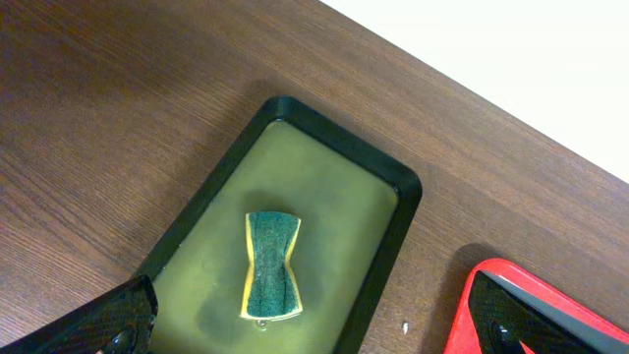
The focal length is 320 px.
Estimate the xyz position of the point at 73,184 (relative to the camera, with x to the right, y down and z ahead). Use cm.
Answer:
(-23.0, 0.6, 30.0)

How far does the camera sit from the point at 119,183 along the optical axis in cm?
30.9

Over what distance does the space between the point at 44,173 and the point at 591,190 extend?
2.177ft

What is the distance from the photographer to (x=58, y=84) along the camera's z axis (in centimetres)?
33.2

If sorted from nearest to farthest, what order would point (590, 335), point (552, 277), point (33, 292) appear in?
point (590, 335), point (33, 292), point (552, 277)

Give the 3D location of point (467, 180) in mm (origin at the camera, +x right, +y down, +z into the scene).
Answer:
(193, 3, 405)

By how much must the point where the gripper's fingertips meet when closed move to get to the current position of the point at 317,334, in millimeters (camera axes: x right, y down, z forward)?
(3, 113, 203)

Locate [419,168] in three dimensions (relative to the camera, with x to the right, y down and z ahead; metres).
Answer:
(0.129, -0.012, 0.395)

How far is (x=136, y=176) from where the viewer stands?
12.42 inches

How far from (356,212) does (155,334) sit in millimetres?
220

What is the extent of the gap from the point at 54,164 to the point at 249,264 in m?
0.209

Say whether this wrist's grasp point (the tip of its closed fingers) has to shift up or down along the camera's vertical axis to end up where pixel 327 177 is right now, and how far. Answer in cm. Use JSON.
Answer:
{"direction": "up", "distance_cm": 3.4}

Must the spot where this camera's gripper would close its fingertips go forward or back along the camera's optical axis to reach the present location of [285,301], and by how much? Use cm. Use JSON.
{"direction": "forward", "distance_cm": 18.1}

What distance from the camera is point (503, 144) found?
17.39 inches

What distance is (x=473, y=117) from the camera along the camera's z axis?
0.446 metres

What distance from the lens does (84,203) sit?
11.64 inches

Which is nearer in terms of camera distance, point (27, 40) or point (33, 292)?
point (33, 292)

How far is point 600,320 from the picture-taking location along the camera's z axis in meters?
0.361

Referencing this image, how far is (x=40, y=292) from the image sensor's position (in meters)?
0.264

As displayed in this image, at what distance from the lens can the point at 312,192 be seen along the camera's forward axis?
348 mm

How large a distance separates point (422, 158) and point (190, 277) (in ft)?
0.969

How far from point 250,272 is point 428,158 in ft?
0.846

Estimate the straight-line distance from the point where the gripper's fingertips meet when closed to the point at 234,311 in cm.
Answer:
22.4

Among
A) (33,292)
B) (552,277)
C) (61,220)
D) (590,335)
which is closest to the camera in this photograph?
(590,335)

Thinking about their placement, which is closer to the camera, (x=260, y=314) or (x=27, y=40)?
(x=260, y=314)

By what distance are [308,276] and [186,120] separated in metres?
0.212
